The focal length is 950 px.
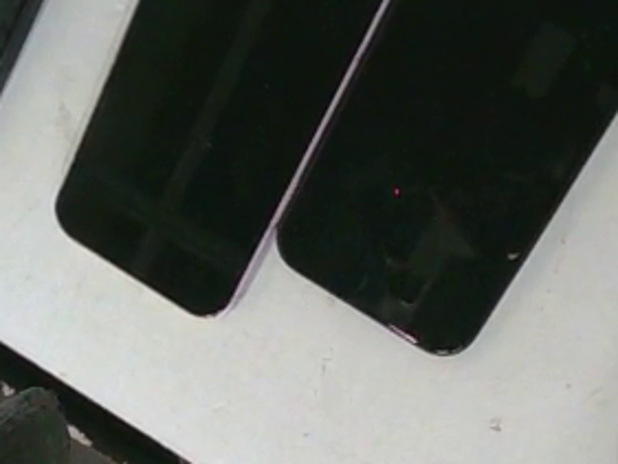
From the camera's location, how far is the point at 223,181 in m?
0.302

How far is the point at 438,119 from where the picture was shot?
0.279 metres

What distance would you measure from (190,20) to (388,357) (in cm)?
12.2

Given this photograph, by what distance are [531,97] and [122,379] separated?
0.556 ft

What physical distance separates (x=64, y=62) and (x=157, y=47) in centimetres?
3.8

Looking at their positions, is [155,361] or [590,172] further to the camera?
[155,361]

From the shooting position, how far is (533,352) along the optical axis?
28.9 cm

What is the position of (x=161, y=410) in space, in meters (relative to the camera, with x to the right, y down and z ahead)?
(-0.051, 0.063, 0.331)

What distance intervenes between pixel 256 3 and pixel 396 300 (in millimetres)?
99

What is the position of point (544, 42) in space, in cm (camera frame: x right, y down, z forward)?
(6.6, -5.3, 26.6)

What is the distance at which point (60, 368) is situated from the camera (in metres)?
0.340

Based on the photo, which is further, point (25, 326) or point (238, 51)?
point (25, 326)

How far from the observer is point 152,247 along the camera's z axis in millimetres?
314

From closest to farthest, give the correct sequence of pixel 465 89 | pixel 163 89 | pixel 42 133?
pixel 465 89, pixel 163 89, pixel 42 133

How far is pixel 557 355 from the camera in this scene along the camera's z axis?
0.941 feet

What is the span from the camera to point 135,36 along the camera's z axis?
30.3 centimetres

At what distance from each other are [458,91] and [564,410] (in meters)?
0.103

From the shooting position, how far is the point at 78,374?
1.110 ft

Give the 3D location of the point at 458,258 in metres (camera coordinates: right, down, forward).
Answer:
(0.045, 0.008, 0.285)

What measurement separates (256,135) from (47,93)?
0.255ft

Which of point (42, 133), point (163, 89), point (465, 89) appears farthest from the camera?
point (42, 133)

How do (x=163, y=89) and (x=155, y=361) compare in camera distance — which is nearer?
(x=163, y=89)

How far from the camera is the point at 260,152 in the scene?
0.975ft
